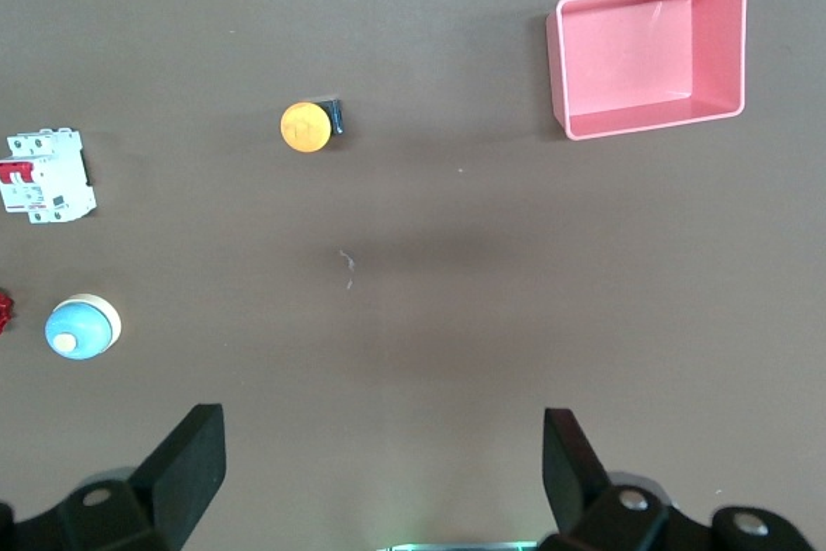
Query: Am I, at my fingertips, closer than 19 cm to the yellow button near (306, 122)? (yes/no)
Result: No
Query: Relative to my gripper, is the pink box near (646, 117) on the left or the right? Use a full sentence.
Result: To reach the pink box near (646, 117), the hand has to go right.
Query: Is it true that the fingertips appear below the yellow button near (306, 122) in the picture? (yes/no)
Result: Yes.
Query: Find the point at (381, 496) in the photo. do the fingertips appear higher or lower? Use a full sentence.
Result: In the photo, the fingertips appear higher than the point at (381, 496).
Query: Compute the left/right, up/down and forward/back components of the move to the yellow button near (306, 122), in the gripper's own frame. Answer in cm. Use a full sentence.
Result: The fingertips will meet the yellow button near (306, 122) after a gripper-frame move of 7.9 cm left, 10.8 cm up and 27.5 cm forward.
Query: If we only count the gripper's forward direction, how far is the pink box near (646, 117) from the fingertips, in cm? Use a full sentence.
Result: Along where the gripper points, the separation between its tips and the pink box near (646, 117) is 32.0 cm.
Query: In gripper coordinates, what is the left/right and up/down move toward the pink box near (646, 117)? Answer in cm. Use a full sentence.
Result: The alignment correction needed for the pink box near (646, 117) in the gripper's own frame is 20.6 cm right and 11.6 cm up.
